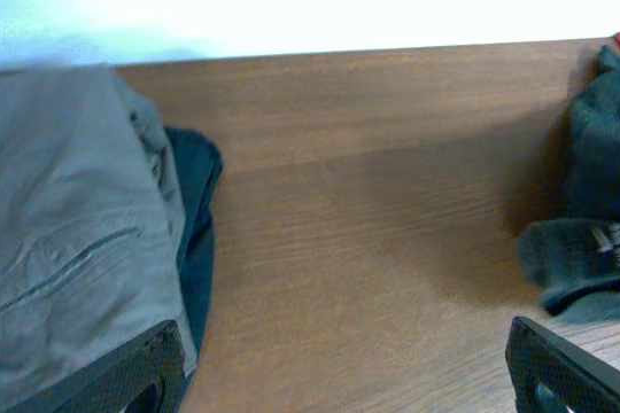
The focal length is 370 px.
Lining my fingers up with the grey garment at (79, 223) takes a sideways move of 17.6 cm to the left.
Only counting the approach direction, the grey garment at (79, 223) is forward of the fingertip plane by 14.3 cm.
